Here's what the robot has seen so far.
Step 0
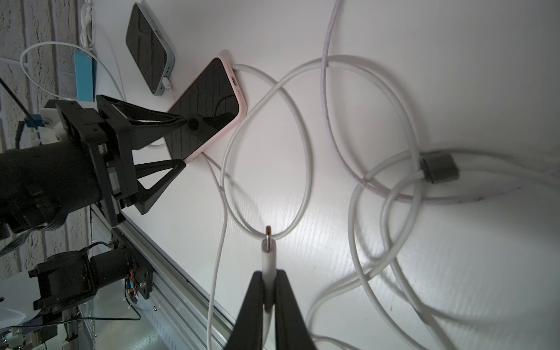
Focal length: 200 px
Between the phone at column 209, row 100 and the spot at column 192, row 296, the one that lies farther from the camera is the spot at column 192, row 296.
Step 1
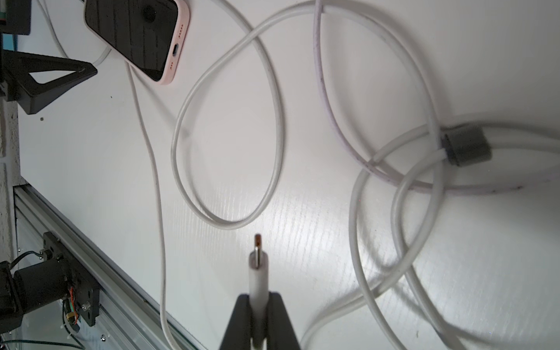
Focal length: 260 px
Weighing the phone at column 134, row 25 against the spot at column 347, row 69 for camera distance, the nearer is the spot at column 347, row 69.
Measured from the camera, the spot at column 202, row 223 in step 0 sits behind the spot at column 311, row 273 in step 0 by 9.8 centimeters.
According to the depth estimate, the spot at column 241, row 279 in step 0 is 24.8 centimeters from the camera.
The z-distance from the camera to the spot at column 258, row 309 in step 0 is 6.5 centimeters.
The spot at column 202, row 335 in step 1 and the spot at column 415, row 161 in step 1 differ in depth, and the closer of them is the spot at column 415, row 161 in step 1.
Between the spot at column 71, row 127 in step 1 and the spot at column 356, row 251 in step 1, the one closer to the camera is the spot at column 356, row 251 in step 1.
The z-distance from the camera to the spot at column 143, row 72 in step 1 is 24.9 centimeters.
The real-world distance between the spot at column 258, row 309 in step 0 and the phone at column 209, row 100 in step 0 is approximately 22.9 centimeters.
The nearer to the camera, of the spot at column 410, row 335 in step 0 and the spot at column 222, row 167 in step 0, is the spot at column 410, row 335 in step 0.
